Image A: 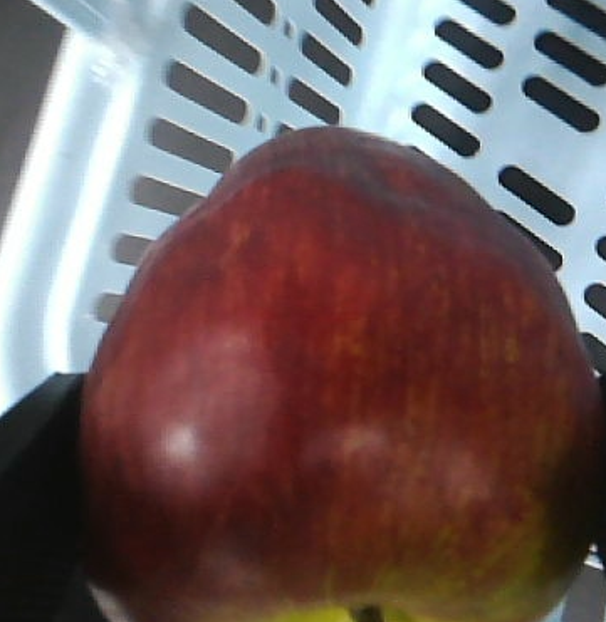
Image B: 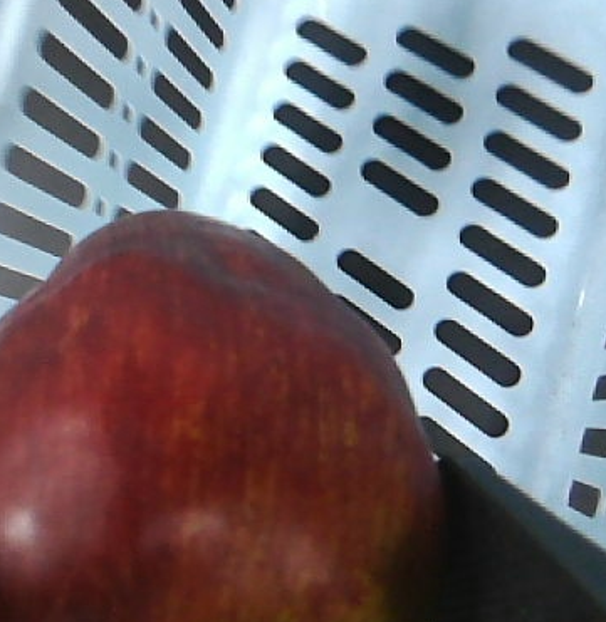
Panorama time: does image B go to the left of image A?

no

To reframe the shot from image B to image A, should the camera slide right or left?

left

